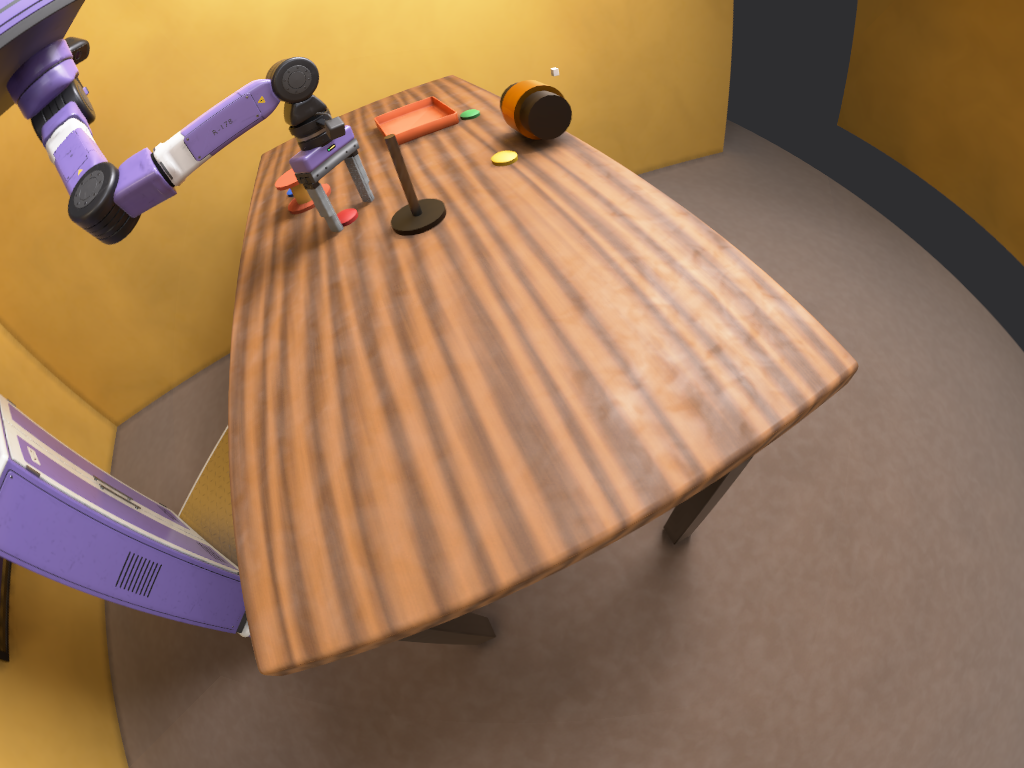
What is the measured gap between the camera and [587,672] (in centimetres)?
88.9

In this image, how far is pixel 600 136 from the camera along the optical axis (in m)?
1.794

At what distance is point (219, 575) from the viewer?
2.595 ft

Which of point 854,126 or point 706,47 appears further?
point 854,126

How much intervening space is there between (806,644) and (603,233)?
1.119 meters

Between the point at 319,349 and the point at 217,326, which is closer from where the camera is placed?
the point at 319,349

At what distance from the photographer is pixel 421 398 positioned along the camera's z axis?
439mm

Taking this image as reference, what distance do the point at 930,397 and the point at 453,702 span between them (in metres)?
1.880

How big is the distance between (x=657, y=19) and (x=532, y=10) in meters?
0.632

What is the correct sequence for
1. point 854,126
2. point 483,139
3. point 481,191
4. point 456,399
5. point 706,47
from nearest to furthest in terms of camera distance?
point 456,399 < point 481,191 < point 483,139 < point 706,47 < point 854,126

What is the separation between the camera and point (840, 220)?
165.9 centimetres

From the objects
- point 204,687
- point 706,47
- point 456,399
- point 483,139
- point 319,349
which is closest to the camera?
point 456,399

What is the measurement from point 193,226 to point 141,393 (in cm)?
100.8

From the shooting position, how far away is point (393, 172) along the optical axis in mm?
768

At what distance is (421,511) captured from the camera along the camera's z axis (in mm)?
368

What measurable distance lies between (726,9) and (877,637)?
2.656m

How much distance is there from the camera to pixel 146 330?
1466 mm

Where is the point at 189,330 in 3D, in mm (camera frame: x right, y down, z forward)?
(-1486, -246, 1594)

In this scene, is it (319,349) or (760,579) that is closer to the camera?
(319,349)

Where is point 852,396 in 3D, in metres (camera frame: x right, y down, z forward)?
(1.162, 0.043, 1.155)

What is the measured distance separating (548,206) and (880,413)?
135.2 centimetres

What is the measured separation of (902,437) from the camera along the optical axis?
1.029 meters

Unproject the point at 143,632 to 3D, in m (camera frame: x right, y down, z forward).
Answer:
(-1.427, 0.963, 1.036)
